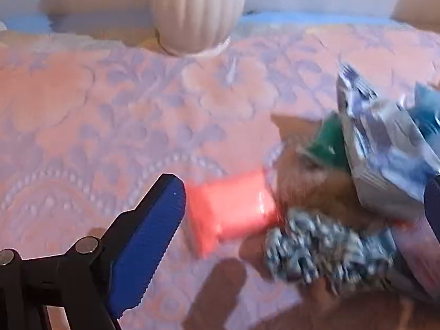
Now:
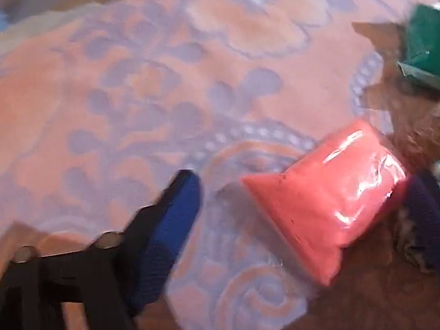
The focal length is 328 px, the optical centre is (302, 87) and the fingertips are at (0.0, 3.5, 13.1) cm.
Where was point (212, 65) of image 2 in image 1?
[185, 113]
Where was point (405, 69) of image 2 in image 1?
[300, 149]
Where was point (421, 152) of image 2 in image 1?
[287, 199]
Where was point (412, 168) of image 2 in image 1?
[280, 207]
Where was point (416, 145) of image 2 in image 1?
[286, 194]
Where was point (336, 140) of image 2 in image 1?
[238, 176]
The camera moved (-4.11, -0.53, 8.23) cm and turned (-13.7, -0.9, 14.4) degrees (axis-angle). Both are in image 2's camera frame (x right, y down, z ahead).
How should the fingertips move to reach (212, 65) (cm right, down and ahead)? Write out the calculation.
In image 1: (185, 113)
Lens distortion: too large to triangulate
Estimated depth ≈ 17.0 cm
Right of the camera = (x - centre x) * depth / focal length = (212 - 302) * 17.0 / 328 = -4.7 cm
Down from the camera = (y - centre y) * depth / focal length = (65 - 87) * 17.0 / 328 = -1.1 cm
Offset = (right, down, depth) - fingertips = (-4.7, -1.1, 17.0) - (0.0, 3.5, 13.1) = (-4.7, -4.6, 3.9) cm
If I closed now, would that point be between the fingertips? no
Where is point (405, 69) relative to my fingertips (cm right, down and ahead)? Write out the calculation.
In image 1: (300, 149)
Lens distortion: small
Without the rotation = (300, 149) rotated by (13.7, 0.9, -14.4) degrees = (311, 69)
Disparity in x = 311 - 405 = -94 px
Pixels from centre = 311 - 302 = 9 px
Depth = (focal length * move right - pixels from centre * move ahead) / disparity = (328 * (-4.11) - 9 * 8.23) / (-94) = (-1348.08 - 74.07) / (-94) = -1422.15 / (-94) = 15.1 cm
Right of the camera ≈ 4.9 cm
Down from the camera ≈ -0.9 cm
Offset = (right, down, depth) - fingertips = (4.9, -0.9, 15.1) - (0.0, 3.5, 13.1) = (4.9, -4.4, 2.0) cm
If I closed now, would that point be between the fingertips? no
